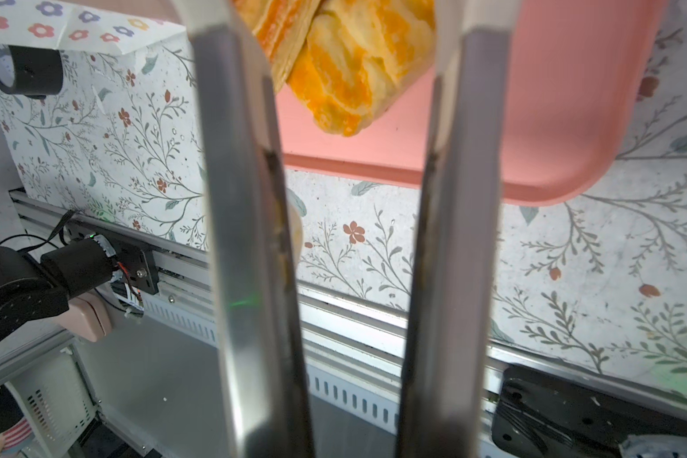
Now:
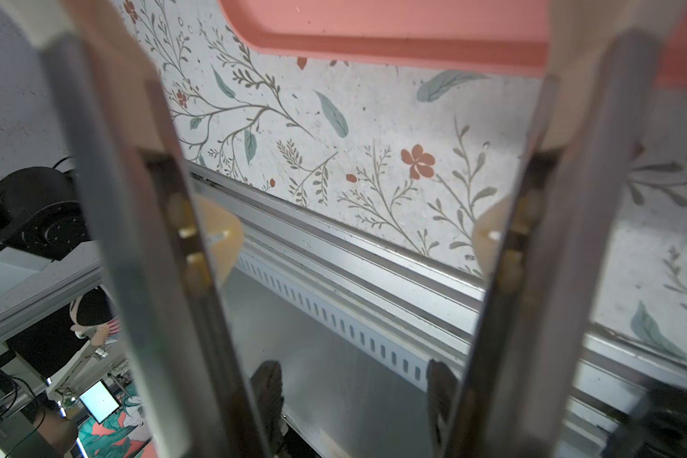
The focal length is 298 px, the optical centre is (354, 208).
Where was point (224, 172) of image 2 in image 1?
[194, 245]
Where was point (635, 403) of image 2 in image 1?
[500, 383]
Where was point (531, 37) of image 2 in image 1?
[407, 167]
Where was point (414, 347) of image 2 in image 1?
[360, 380]
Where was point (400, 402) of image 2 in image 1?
[352, 442]
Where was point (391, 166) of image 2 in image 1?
[336, 235]
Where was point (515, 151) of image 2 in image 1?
[408, 224]
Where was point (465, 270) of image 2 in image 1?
[390, 305]
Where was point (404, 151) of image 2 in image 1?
[345, 225]
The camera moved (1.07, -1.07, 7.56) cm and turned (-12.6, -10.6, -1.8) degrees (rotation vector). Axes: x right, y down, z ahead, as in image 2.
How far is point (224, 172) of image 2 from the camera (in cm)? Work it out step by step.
Match in image 1: (194, 245)
Lens distortion: small
Without the rotation = (194, 245) rotated by (12.6, 10.6, 1.8) degrees = (260, 175)
Disparity in x = 260 - 224 = 36 px
Pixels from centre = 260 - 354 = -94 px
Depth = (focal length * move right - pixels from centre * move ahead) / disparity = (298 * 1.07 - (-94) * 7.56) / 36 = (318.86 - (-710.64)) / 36 = 1029.5 / 36 = 28.6 cm
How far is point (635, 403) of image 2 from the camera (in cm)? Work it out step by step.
Match in image 1: (500, 383)
Lens distortion: small, but non-square pixels can throw off triangulation
Estimated depth: about 14.1 cm
